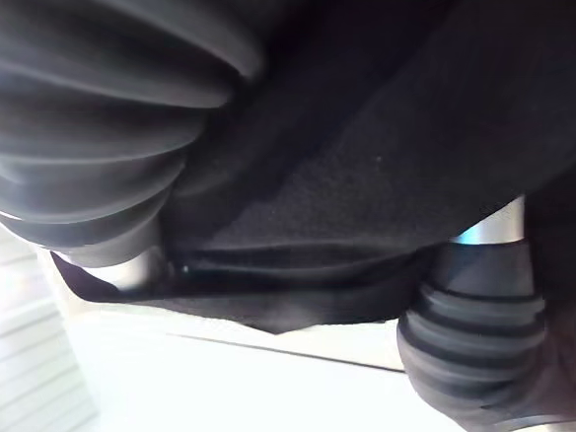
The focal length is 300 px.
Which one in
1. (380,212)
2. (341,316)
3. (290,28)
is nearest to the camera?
(290,28)

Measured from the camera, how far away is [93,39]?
1.22 inches

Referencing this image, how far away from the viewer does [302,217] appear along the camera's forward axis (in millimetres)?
71

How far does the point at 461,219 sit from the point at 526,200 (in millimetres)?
23

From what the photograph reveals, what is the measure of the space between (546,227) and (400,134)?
0.062 meters

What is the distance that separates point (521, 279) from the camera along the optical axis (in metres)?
0.074

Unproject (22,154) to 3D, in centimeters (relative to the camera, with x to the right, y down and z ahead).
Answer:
(-3.2, -0.7, 3.5)

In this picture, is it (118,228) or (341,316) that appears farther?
(341,316)

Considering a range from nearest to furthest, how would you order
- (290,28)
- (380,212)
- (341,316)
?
1. (290,28)
2. (380,212)
3. (341,316)

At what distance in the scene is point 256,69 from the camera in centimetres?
4.8

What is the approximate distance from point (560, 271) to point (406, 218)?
59 millimetres

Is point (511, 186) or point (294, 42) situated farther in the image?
point (511, 186)

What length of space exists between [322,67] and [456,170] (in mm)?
39

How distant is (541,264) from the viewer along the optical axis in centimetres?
9.2

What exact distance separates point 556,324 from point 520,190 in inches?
1.74

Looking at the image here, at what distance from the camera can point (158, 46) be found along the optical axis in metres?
0.035

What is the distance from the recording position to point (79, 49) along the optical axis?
0.030 meters

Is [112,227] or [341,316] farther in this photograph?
[341,316]

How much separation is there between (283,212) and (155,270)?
44 millimetres

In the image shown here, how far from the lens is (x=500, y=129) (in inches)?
2.67

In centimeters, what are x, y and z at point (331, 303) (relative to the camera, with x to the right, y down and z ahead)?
(1.4, 2.9, 9.7)

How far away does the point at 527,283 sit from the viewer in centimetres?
7.4

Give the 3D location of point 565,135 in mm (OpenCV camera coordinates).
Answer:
(61, -18, 68)
